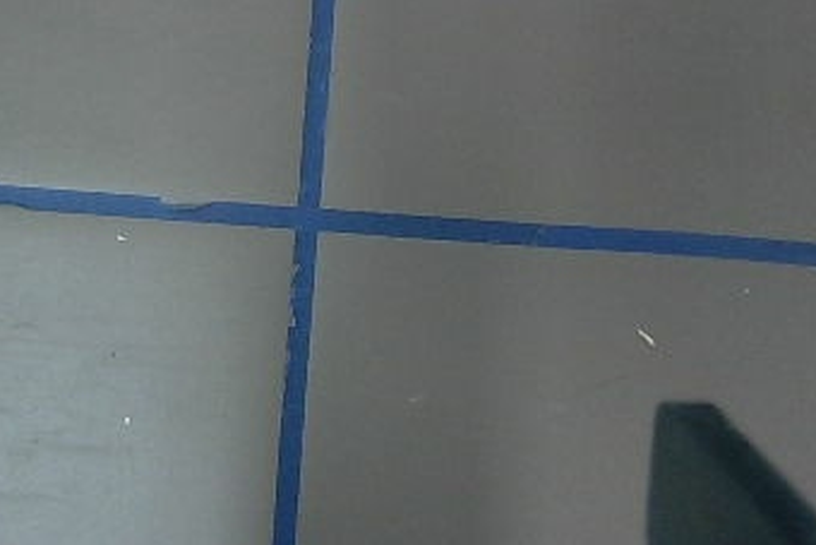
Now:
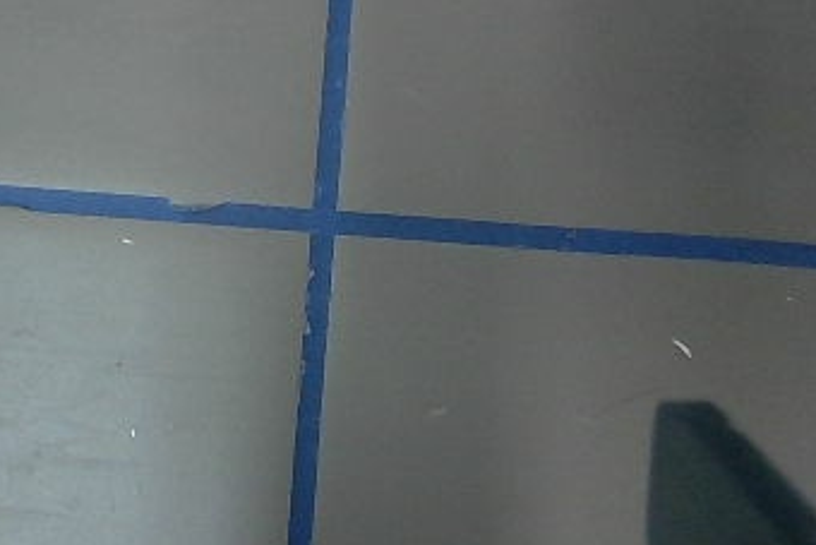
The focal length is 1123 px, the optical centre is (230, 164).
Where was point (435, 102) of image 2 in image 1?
[413, 105]
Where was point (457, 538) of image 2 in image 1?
[434, 519]
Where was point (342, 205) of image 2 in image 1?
[324, 203]
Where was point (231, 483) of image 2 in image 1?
[221, 468]
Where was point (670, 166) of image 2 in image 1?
[636, 166]
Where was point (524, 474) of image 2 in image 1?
[498, 457]
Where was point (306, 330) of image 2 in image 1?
[291, 322]
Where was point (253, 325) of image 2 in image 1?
[241, 317]
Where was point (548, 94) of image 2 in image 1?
[520, 98]
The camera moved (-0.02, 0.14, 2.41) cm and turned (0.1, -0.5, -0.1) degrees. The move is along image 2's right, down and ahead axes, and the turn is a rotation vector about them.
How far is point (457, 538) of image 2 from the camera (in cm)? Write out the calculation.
Match in image 1: (434, 519)
Lens distortion: small
Corrected for the turn = (434, 519) rotated by (-0.1, 0.5, 0.1) degrees = (444, 522)
Parallax in y = 522 − 538 = -16 px
Pixels from centre = 522 − 164 = 358 px
Depth = (focal length × move down − pixels from centre × move ahead) / parallax = (1123 × 0.14 − 358 × 2.41) / (-16) = (157.22 − 862.78) / (-16) = -705.56 / (-16) = 44.1 cm
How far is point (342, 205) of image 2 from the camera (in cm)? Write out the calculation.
Match in image 1: (324, 203)
Lens distortion: small
Corrected for the turn = (324, 203) rotated by (-0.1, 0.5, 0.1) degrees = (334, 205)
Parallax in x = 334 − 342 = -8 px, too small to triangulate
Estimated depth ≈ 45.6 cm
